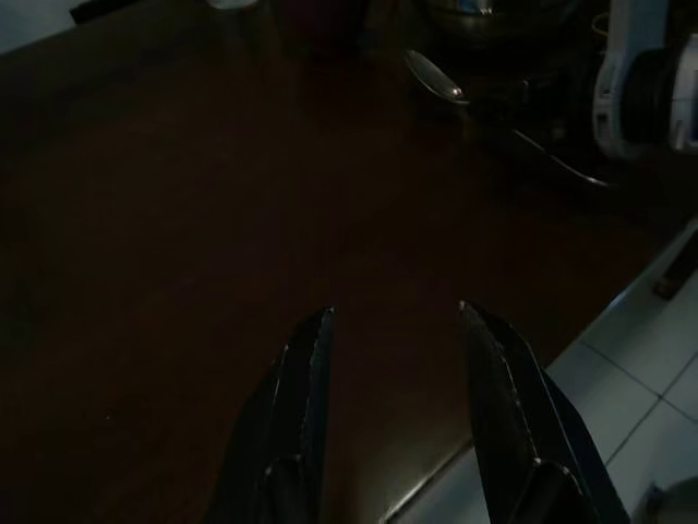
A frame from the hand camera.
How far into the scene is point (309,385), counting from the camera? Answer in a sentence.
Point (309,385) sits about 7.6 cm away.
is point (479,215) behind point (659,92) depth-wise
Yes
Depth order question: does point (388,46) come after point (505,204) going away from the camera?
Yes
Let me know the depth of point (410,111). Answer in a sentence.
It's about 36.9 cm away.
